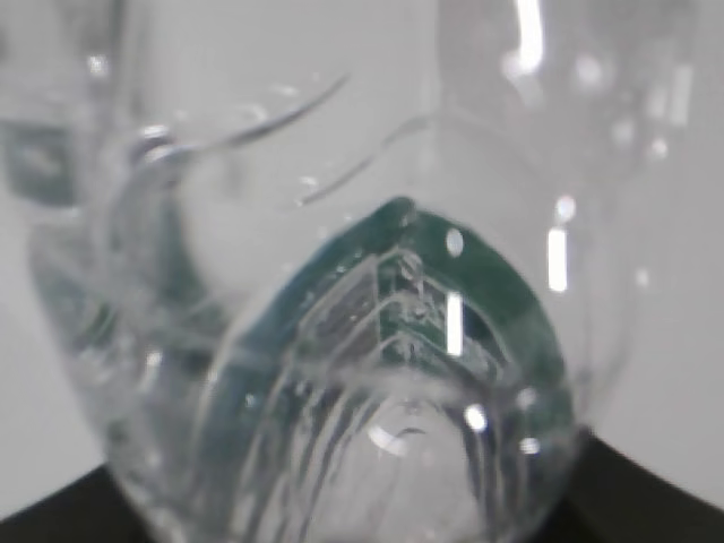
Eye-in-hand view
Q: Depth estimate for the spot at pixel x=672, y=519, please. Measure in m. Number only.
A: 0.062
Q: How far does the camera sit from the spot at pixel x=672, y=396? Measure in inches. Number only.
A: 11.7
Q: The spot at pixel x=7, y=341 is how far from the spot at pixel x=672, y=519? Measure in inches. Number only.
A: 13.1
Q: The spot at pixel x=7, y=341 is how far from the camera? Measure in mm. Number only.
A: 303
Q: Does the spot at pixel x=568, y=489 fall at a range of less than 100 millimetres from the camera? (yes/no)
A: Yes.
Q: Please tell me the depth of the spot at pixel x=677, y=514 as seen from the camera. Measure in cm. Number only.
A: 6.3
